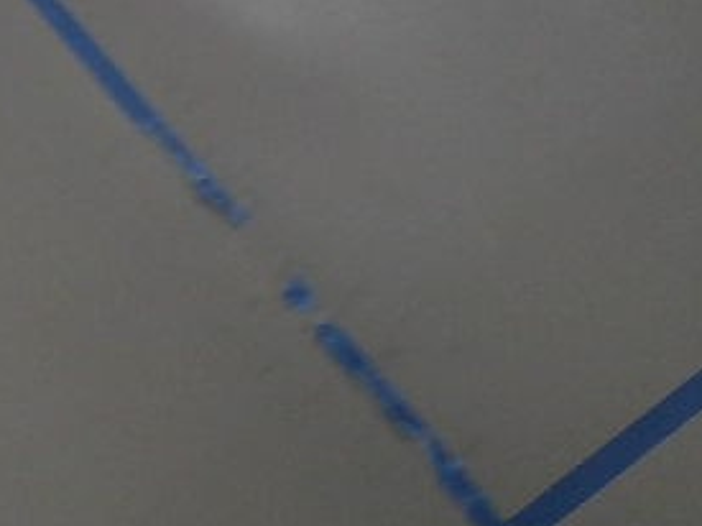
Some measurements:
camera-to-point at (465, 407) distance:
39.4 centimeters
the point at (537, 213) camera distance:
42.1 centimeters
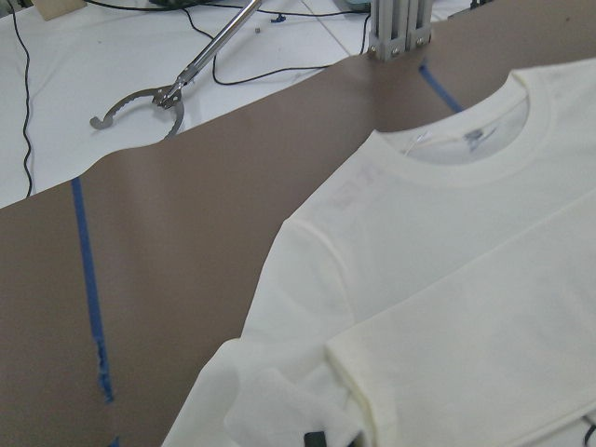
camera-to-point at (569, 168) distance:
39.5 centimeters
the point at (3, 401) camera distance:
35.4 centimeters
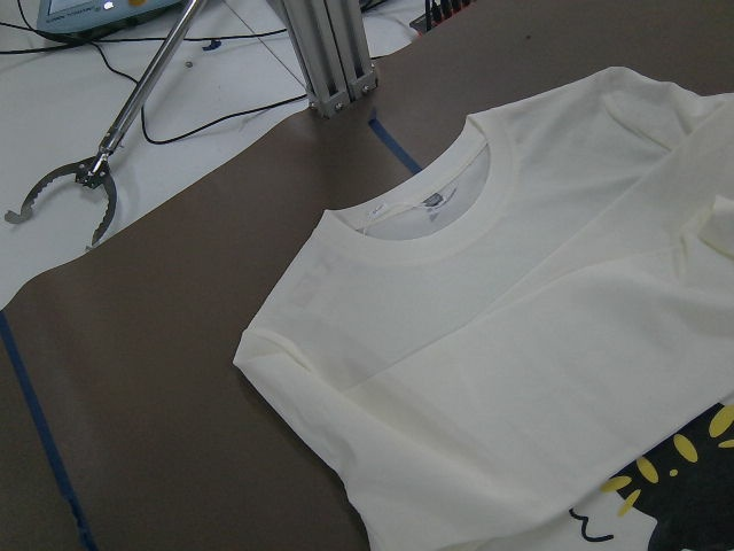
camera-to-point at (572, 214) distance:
45.1 centimeters
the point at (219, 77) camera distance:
73.9 centimeters
